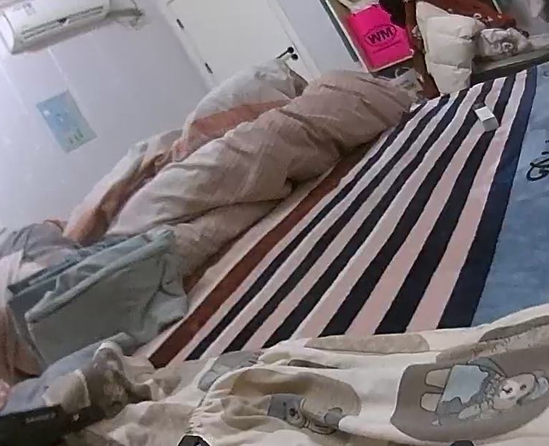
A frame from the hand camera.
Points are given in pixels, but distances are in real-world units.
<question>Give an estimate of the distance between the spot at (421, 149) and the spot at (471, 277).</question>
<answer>~0.541 m</answer>
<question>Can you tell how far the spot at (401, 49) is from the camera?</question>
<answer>~2.604 m</answer>
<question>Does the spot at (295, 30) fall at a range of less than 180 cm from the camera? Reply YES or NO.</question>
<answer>NO</answer>
